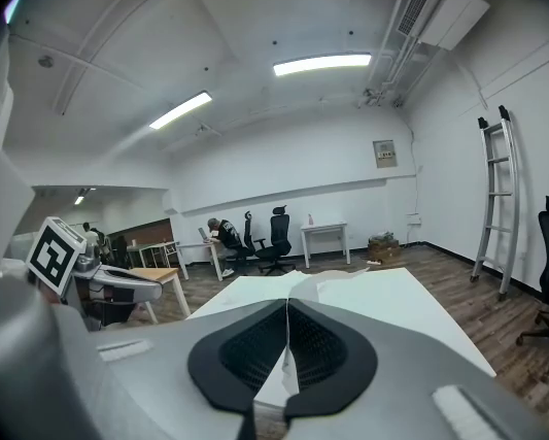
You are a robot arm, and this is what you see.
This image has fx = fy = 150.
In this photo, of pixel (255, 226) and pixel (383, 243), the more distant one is pixel (255, 226).
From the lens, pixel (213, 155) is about 3.09 m away.
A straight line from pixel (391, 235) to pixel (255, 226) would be 2.51 m long.
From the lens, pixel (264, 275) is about 2.42 m away.
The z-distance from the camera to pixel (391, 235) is 2.18 m.
